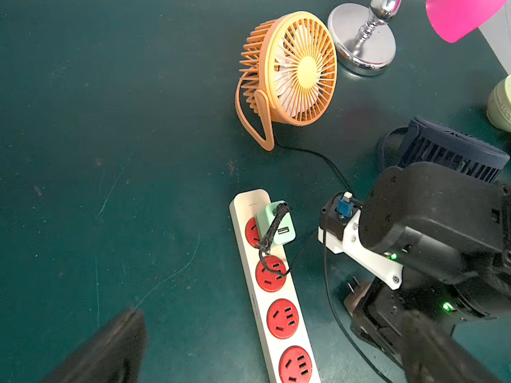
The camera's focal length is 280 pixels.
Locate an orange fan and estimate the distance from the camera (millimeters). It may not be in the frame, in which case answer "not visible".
293,69, 336 mm

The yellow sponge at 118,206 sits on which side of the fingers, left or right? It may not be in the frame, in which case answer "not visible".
not visible

